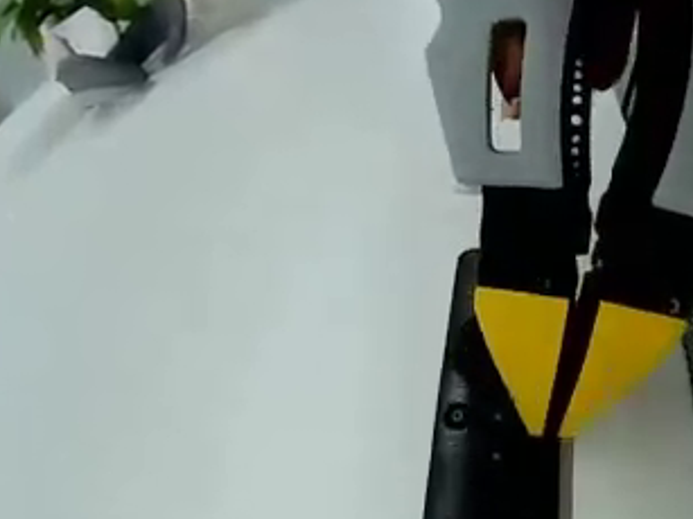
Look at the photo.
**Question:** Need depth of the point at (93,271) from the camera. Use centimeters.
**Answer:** 27.6 centimeters.

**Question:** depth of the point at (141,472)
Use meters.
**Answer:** 0.174 meters.

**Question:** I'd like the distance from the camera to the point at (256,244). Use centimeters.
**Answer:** 24.0 centimeters.

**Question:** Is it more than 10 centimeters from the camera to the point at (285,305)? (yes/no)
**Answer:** Yes.

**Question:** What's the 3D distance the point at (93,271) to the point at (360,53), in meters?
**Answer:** 0.256 meters.

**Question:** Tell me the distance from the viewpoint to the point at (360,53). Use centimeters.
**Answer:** 37.4 centimeters.

